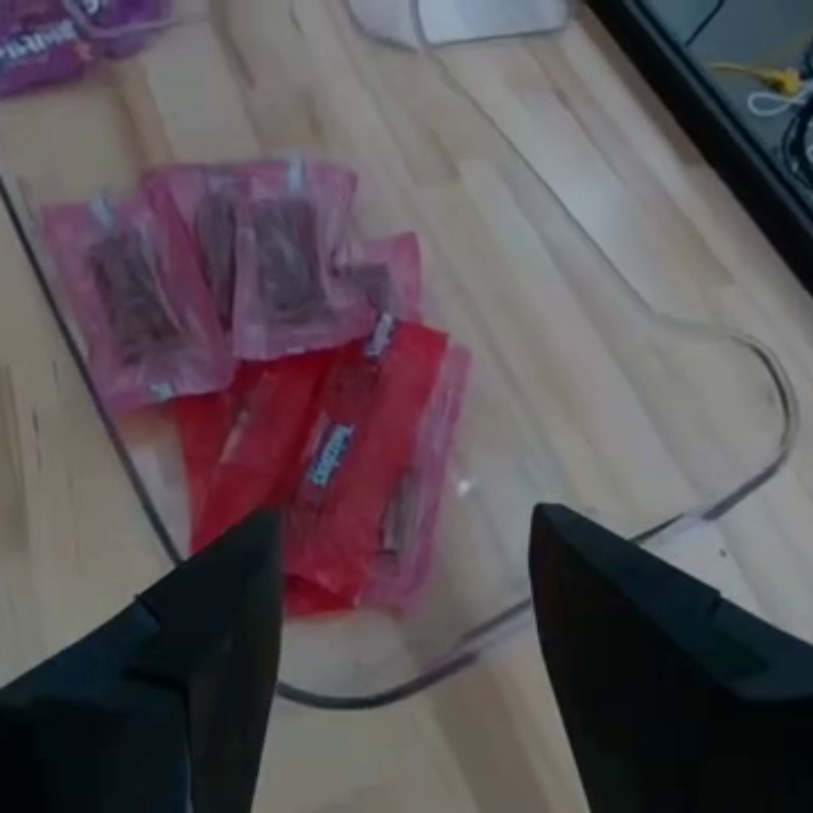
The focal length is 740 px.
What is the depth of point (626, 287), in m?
0.354
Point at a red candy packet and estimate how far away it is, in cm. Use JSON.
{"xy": [161, 360], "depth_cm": 27.8}
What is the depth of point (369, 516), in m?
0.253
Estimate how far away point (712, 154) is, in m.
0.409
